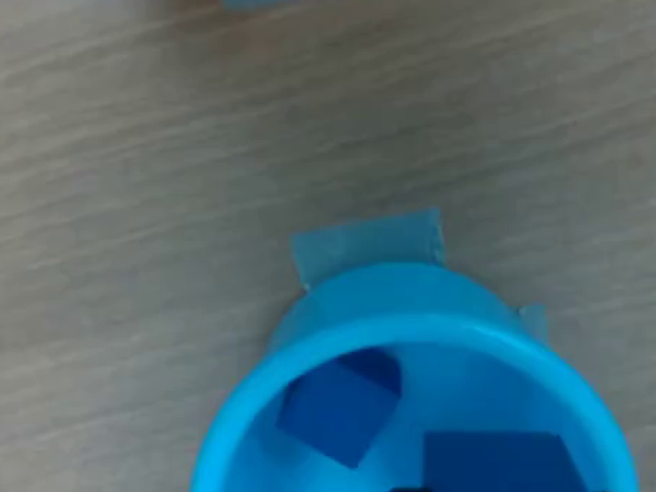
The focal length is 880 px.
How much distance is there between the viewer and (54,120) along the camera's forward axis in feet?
0.83

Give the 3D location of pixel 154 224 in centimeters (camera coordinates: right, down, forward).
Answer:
(-5.1, -0.6, 25.9)

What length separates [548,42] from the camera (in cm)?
24.2

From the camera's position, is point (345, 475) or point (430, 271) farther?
point (345, 475)

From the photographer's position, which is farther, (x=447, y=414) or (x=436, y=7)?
(x=447, y=414)

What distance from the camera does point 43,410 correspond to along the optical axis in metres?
0.28

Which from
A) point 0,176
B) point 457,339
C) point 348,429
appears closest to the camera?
point 457,339

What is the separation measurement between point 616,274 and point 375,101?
0.284 ft

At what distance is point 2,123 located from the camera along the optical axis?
0.828 ft

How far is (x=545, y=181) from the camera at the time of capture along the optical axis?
0.826ft

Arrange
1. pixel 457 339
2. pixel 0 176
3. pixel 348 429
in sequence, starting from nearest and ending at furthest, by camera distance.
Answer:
pixel 457 339 → pixel 348 429 → pixel 0 176

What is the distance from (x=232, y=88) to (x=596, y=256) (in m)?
0.12

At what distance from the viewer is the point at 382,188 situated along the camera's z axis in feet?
0.83

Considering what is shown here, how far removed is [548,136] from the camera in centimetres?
24.9

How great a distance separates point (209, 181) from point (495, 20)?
0.09m

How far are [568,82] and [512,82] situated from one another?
0.01m

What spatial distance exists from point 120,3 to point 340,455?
0.14 metres

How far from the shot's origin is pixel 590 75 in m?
0.24

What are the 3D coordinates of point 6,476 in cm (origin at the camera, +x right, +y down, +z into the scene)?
(-10.2, 7.3, 28.2)

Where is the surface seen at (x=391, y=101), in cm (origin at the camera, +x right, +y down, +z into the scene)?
(1.8, -4.1, 24.7)

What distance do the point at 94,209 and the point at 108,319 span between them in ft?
0.11

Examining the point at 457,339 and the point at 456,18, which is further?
the point at 456,18

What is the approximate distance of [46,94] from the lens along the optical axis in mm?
250
